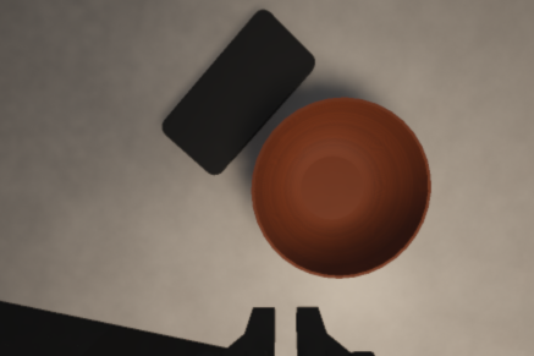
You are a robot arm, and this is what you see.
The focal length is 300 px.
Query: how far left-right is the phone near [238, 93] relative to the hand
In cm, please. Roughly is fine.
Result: Left by 5 cm
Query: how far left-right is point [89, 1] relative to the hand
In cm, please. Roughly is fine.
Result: Left by 19 cm
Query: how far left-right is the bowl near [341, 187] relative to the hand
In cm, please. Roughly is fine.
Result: Right by 6 cm
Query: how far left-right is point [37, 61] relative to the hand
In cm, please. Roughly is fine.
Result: Left by 25 cm
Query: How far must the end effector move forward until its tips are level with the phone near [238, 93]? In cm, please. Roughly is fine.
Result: 25 cm
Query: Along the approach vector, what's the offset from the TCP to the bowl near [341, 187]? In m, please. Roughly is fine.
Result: 0.21 m
